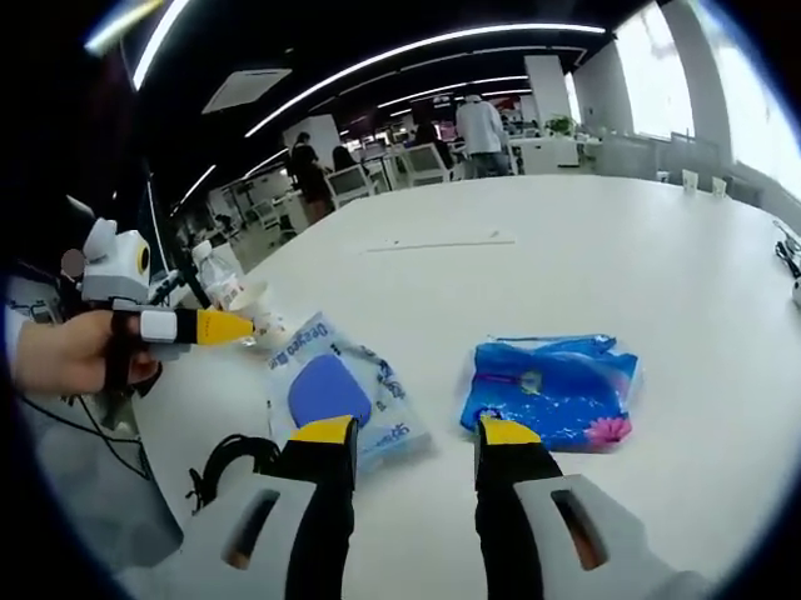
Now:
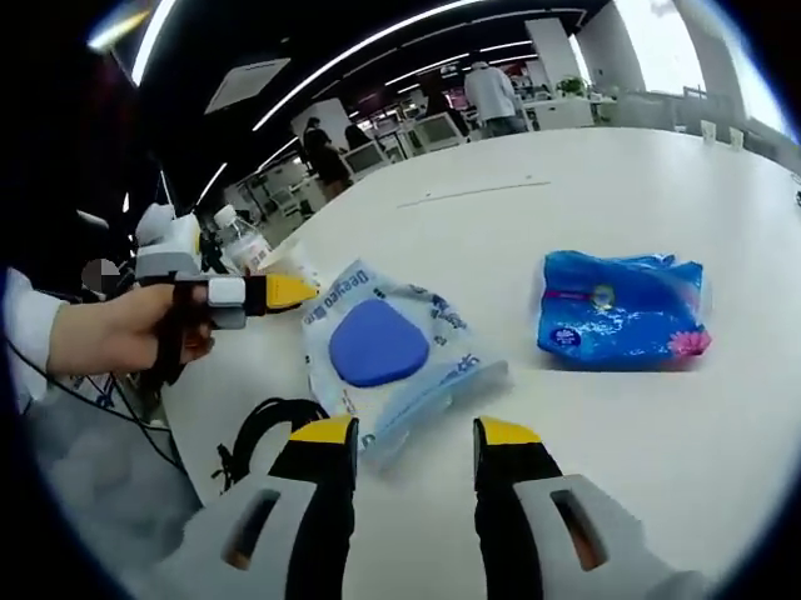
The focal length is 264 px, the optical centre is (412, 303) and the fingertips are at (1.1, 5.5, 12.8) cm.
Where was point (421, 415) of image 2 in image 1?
[357, 471]
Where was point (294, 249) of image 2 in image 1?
[264, 294]
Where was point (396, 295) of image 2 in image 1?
[349, 353]
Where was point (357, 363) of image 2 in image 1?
[311, 414]
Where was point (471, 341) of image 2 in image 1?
[405, 411]
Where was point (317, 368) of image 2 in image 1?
[277, 413]
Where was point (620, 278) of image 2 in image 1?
[549, 366]
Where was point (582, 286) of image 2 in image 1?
[511, 372]
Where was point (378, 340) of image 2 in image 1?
[330, 395]
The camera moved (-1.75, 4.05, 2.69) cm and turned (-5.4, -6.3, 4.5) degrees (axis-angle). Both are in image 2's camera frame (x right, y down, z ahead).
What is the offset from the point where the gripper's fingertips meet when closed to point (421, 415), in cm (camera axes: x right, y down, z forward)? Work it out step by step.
Match in image 1: (357, 471)
Lens distortion: too large to triangulate
Estimated depth: about 14.1 cm
Right of the camera: about 0.5 cm
Down from the camera: about 6.4 cm
From the fingertips = (right, down, depth) - fingertips = (0.5, 6.4, 14.1) - (1.1, 5.5, 12.8) = (-0.6, 0.9, 1.3) cm
Would the fingertips close on that exact spot? maybe
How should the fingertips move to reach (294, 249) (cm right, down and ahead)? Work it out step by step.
Match in image 1: (264, 294)
Lens distortion: too large to triangulate
Estimated depth: about 29.0 cm
Right of the camera: about -14.2 cm
Down from the camera: about -6.5 cm
From the fingertips = (right, down, depth) - fingertips = (-14.2, -6.5, 29.0) - (1.1, 5.5, 12.8) = (-15.3, -12.0, 16.2) cm
Would the fingertips close on that exact spot? no
